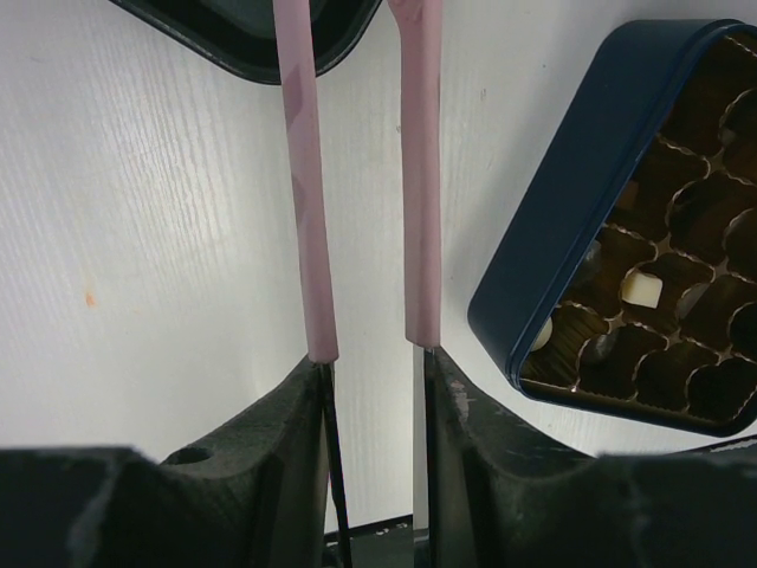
Gripper needs to go left or right to reach the brown gridded liner @ (751, 249)? Return JSON.
Answer:
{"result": "right"}
how far ahead of the gripper tips is the brown gridded liner @ (751, 249) along its axis
(in inches) Return JSON.
Answer:
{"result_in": 4.1}
